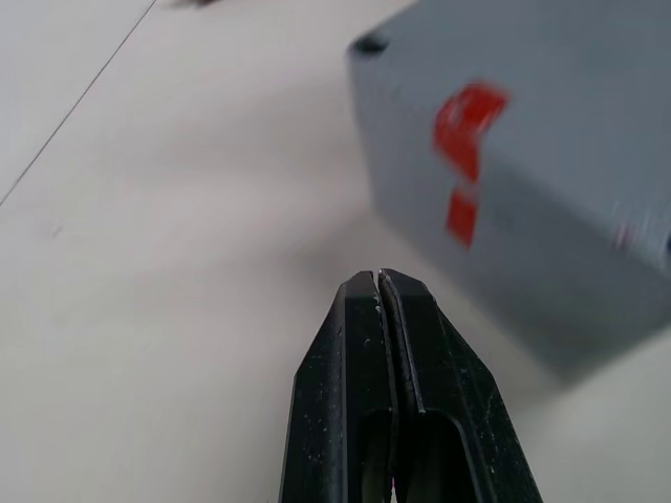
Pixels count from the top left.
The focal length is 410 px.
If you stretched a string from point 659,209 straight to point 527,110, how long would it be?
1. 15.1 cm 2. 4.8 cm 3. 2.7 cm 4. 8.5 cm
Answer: 3.
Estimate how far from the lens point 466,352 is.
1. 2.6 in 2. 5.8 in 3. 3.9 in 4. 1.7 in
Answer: 1.
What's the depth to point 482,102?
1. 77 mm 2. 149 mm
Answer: 1.
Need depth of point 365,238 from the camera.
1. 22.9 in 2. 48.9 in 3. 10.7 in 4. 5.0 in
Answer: 4.
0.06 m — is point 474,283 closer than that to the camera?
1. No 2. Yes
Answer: 1.
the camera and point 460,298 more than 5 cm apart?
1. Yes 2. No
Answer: 1.
